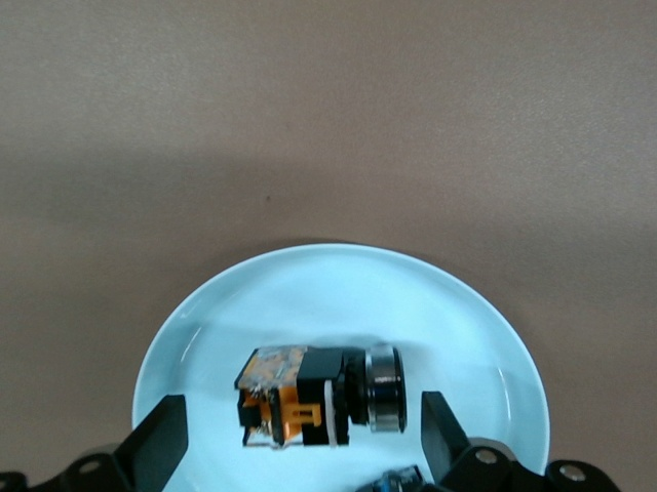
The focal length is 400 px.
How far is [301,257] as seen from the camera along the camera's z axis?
172 mm

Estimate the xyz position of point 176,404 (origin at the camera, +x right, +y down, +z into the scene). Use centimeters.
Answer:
(-5.6, 5.5, 14.1)

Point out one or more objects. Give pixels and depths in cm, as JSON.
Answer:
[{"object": "orange switch", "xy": [319, 398], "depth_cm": 15.2}, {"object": "light blue plate", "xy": [309, 297], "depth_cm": 18.1}]

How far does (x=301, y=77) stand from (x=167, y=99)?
5.8cm

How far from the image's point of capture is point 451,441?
0.114m

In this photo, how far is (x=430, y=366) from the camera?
18.4 centimetres

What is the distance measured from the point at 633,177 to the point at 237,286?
174 millimetres

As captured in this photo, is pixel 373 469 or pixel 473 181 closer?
pixel 473 181

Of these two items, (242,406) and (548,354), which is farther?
(548,354)

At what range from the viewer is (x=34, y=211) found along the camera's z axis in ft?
0.601

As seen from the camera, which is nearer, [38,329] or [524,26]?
[524,26]

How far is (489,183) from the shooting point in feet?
0.549

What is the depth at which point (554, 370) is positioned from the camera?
0.184 m

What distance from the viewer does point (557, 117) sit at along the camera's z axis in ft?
0.524

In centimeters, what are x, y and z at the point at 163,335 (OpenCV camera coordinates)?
(-7.3, 3.7, 17.3)

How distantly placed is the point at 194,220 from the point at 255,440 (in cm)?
9.7

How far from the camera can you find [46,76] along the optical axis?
16.9cm

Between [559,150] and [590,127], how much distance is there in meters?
0.014
